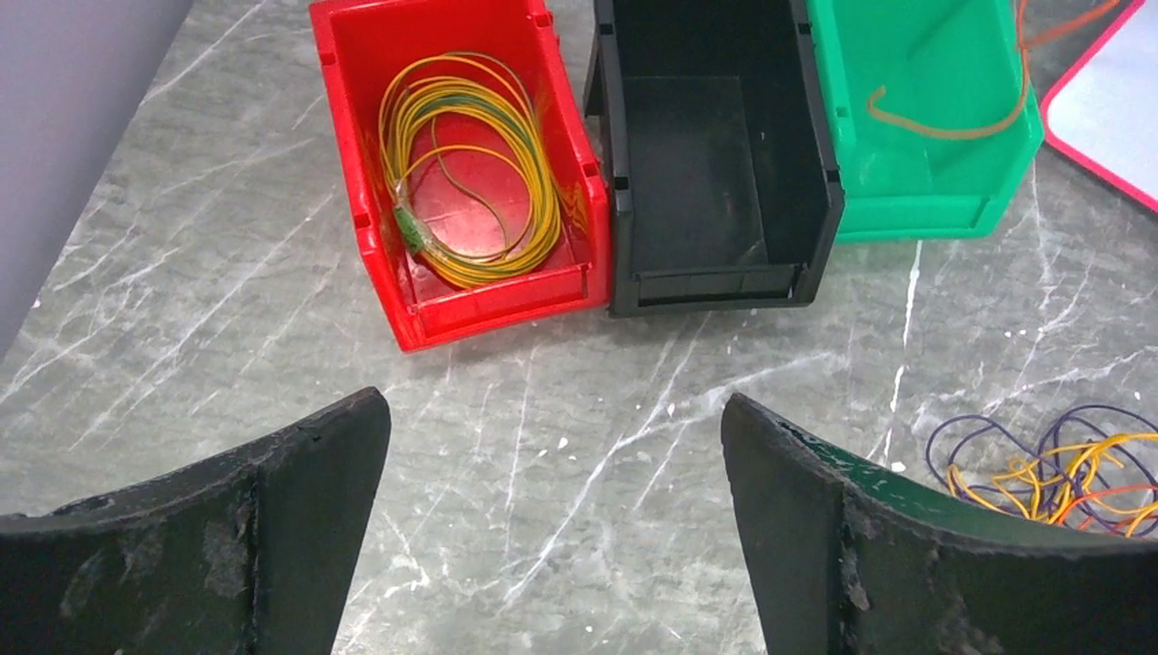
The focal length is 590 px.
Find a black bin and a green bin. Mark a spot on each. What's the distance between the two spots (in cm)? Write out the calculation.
Black bin: at (721, 171), depth ~ 38.5 cm
Green bin: at (955, 75), depth ~ 37.2 cm
Gap across the image ~ 15.8 cm
Depth gap = 38.5 - 37.2 = 1.3 cm
Distance = sqrt(gap across the image**2 + depth gap**2) = sqrt(15.8**2 + 1.3**2) = 15.9 cm
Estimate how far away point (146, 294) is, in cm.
33.8
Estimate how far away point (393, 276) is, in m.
0.29
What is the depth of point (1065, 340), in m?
0.39
